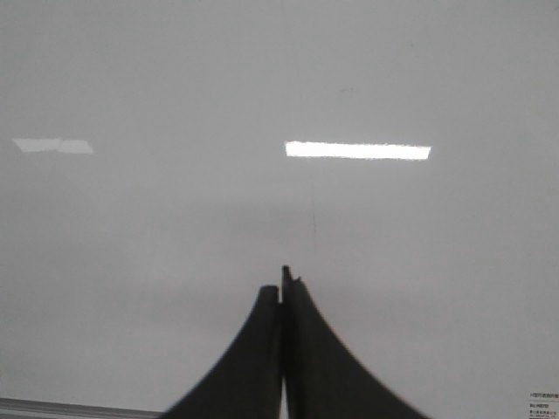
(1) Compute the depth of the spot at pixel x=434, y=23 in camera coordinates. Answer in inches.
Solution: approximately 11.8 in
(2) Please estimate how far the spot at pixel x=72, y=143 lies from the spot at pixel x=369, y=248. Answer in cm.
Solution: approximately 23.3 cm
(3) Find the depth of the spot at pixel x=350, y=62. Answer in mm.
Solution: approximately 304 mm
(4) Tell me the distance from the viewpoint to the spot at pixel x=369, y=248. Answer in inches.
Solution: approximately 12.2 in
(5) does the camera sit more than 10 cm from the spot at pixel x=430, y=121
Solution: yep
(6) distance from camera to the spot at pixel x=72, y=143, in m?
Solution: approximately 0.325 m
